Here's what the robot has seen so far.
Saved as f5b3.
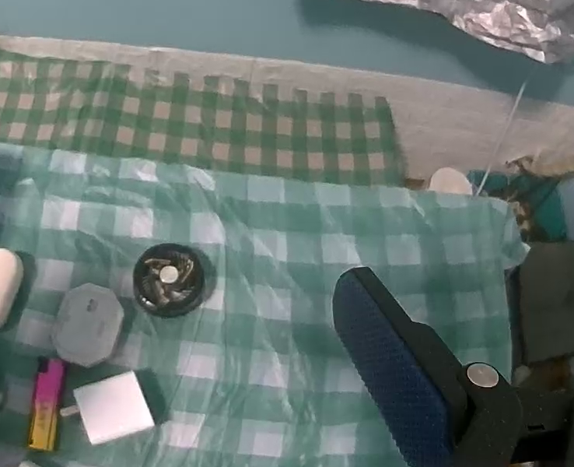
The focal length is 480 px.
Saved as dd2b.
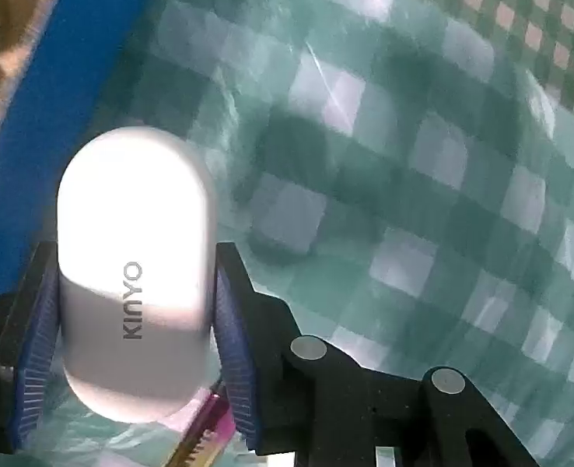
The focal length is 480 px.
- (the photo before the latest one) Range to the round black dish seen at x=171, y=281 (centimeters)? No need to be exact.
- 38cm
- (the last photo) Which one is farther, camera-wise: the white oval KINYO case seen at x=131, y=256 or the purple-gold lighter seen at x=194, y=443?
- the purple-gold lighter
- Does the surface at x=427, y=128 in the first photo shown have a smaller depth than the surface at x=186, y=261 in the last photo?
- no
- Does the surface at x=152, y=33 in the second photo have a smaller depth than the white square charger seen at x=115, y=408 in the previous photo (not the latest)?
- yes
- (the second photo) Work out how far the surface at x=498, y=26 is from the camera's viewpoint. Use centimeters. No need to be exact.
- 61cm
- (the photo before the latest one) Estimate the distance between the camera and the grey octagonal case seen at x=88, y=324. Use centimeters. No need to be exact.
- 36cm
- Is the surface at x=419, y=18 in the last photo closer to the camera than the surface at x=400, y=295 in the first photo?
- yes
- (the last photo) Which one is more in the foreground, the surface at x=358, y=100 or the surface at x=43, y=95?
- the surface at x=43, y=95
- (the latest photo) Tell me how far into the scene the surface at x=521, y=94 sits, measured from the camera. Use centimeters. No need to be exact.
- 25cm
